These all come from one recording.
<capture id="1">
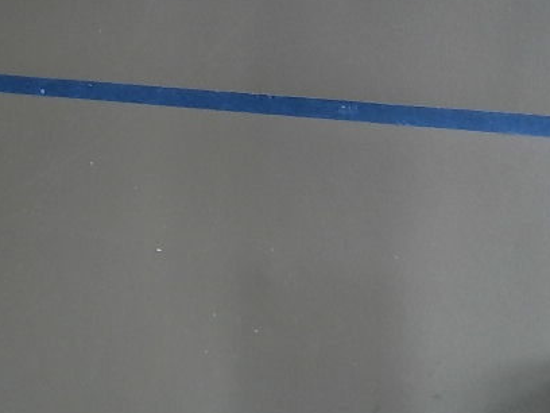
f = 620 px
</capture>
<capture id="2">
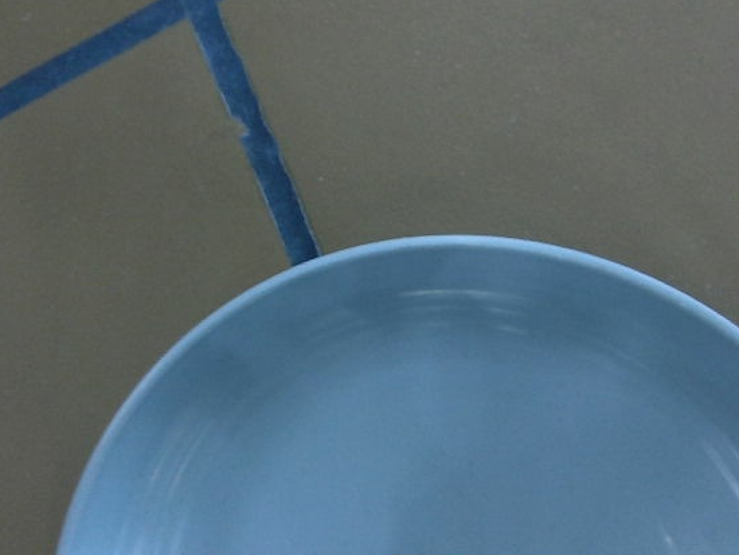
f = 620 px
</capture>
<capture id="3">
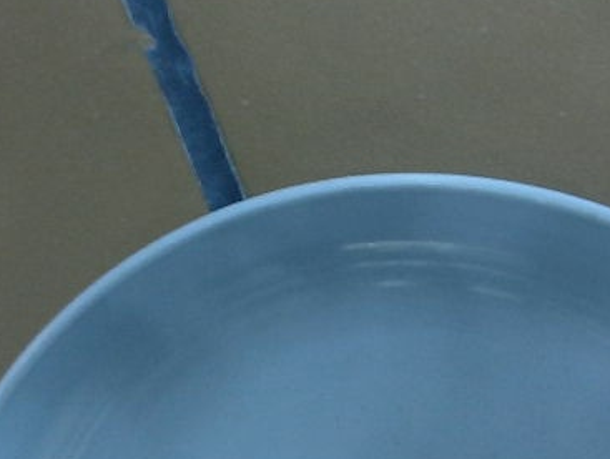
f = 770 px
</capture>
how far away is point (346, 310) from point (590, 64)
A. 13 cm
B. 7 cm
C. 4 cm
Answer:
B.
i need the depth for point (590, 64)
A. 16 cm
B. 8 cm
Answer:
A.
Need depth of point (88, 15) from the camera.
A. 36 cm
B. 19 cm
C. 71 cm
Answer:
B.
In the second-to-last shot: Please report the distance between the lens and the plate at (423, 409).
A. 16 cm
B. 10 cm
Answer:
A.
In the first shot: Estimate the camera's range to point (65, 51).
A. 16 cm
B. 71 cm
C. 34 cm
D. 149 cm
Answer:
C.
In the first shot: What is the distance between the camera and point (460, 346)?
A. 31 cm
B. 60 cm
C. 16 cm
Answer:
A.
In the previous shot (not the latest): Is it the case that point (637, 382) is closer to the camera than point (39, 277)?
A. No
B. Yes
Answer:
B.
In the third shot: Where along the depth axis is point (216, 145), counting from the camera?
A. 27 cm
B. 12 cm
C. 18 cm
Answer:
C.
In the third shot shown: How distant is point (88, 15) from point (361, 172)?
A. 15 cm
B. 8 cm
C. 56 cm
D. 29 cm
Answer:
B.
